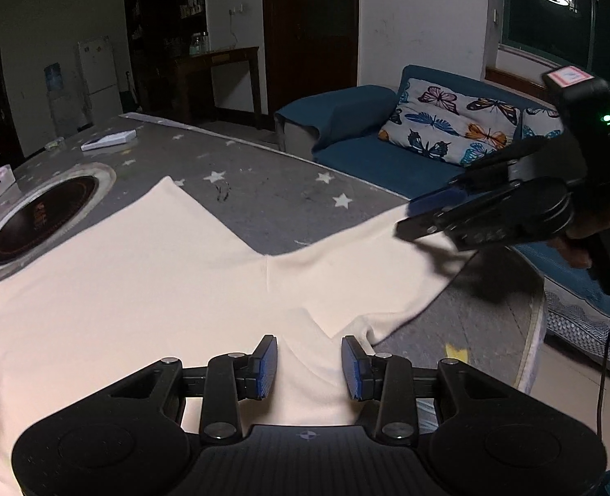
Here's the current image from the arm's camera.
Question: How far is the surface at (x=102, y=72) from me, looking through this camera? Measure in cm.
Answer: Approximately 296.5cm.

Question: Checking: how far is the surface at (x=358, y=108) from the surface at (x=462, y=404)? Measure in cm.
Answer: Approximately 135.0cm.

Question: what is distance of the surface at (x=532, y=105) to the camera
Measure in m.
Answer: Approximately 1.015m.

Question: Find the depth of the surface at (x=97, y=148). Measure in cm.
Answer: Approximately 54.8cm.

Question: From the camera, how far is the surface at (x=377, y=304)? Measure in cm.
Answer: Approximately 19.8cm.

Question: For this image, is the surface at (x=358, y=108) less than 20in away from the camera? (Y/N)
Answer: N.

